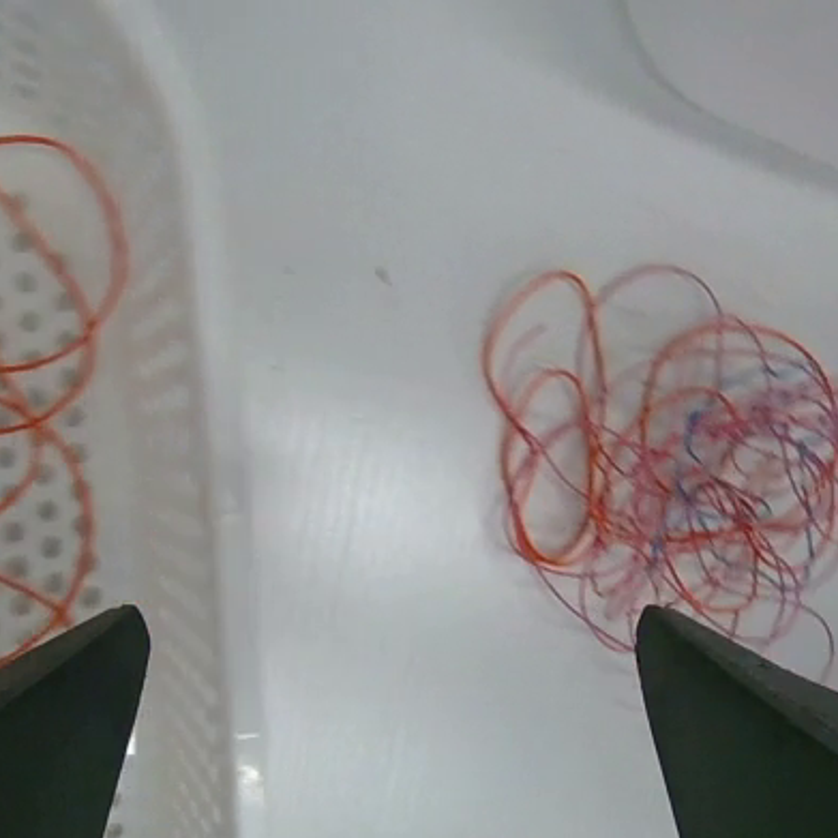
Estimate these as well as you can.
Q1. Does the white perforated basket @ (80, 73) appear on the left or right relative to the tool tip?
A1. left

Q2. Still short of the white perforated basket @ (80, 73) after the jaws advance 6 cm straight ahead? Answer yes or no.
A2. yes

